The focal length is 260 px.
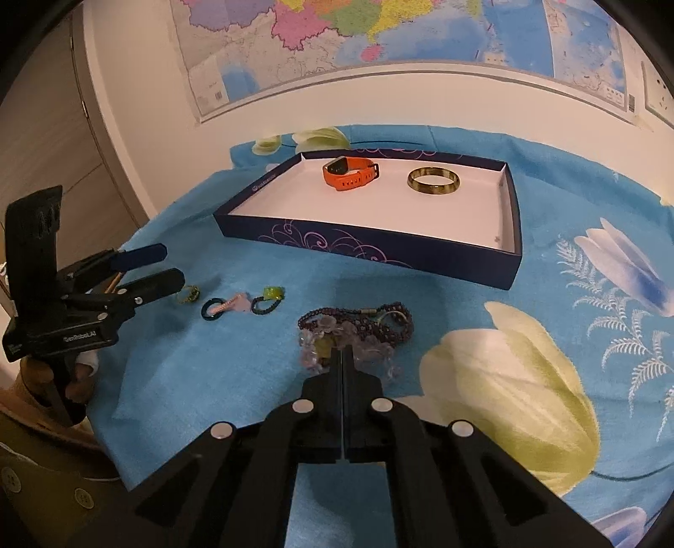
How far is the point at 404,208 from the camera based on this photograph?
0.785 feet

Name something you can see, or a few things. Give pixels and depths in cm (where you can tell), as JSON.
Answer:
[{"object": "blue floral cloth", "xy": [527, 337], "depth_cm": 12.4}, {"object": "glossy bangle", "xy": [433, 180]}, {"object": "orange watch band", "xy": [350, 173]}]

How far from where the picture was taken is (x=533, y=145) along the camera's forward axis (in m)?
0.247

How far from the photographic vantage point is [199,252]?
0.877 feet

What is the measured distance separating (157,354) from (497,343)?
0.248 meters

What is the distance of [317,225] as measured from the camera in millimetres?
195

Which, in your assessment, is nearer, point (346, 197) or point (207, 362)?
point (207, 362)

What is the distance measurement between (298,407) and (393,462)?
0.035 m

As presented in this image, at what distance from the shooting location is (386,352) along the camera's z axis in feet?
0.454

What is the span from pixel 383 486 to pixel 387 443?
2.06 inches

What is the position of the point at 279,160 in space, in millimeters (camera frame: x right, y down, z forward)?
(-124, -273, 478)

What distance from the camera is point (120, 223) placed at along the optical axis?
0.909 metres

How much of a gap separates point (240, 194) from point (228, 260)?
0.327 feet

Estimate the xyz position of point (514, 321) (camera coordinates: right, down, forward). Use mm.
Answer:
(111, 19, 134)

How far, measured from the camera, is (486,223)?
0.204m

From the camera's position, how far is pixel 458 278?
167 mm

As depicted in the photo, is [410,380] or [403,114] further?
[403,114]
